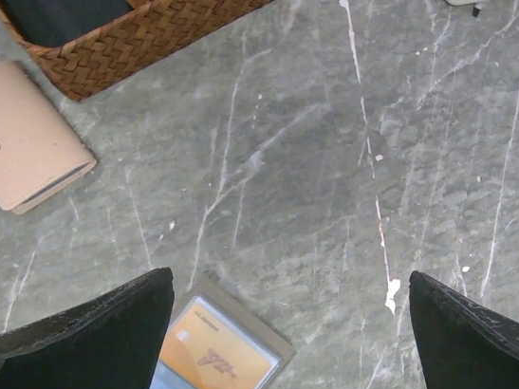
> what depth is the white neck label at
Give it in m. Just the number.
Not in frame.
